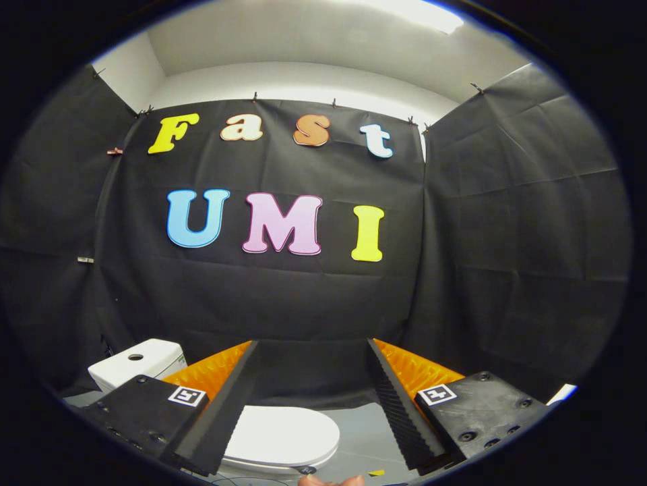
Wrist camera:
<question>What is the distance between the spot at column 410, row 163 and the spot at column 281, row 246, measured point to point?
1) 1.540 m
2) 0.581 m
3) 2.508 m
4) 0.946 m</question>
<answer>4) 0.946 m</answer>
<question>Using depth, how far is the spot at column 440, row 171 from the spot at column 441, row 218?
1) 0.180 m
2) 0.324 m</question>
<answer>2) 0.324 m</answer>
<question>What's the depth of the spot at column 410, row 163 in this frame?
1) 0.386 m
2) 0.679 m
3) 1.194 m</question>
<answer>3) 1.194 m</answer>
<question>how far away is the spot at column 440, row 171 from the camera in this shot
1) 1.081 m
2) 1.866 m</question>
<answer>1) 1.081 m</answer>
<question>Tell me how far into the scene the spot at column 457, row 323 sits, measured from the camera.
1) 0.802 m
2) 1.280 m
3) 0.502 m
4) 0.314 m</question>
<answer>1) 0.802 m</answer>
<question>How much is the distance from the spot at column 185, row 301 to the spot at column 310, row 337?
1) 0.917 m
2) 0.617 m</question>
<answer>2) 0.617 m</answer>
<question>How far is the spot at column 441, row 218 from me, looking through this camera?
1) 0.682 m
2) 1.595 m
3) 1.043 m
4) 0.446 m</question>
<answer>3) 1.043 m</answer>
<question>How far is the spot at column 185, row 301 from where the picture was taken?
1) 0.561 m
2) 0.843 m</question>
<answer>2) 0.843 m</answer>
